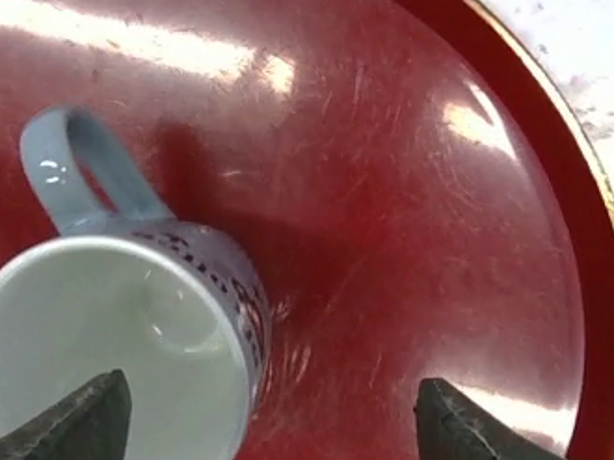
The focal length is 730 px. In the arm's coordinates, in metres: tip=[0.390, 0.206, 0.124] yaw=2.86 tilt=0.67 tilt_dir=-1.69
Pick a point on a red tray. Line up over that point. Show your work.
Red tray: pixel (319, 101)
Where the gripper would land: (319, 291)
Gap right in the picture: about 0.001 m
Gap up in the picture: about 0.062 m
Picture right, in the arm's axes = (cos(yaw), sin(yaw)) = (cos(2.86), sin(2.86)) = (-0.961, 0.278)
Picture up, in the arm's axes = (-sin(yaw), cos(yaw)) = (-0.278, -0.961)
Move = gap right * picture right + gap up * picture up = 0.001 * (-0.961, 0.278) + 0.062 * (-0.278, -0.961) = (-0.018, -0.059) m
Target = tip + move = (0.390, 0.206) + (-0.018, -0.059) = (0.372, 0.147) m
Length of the move = sqrt((-0.018)^2 + (-0.059)^2) = 0.062 m
Already lined up (within 0.02 m)? 0.062 >= 0.02, so no
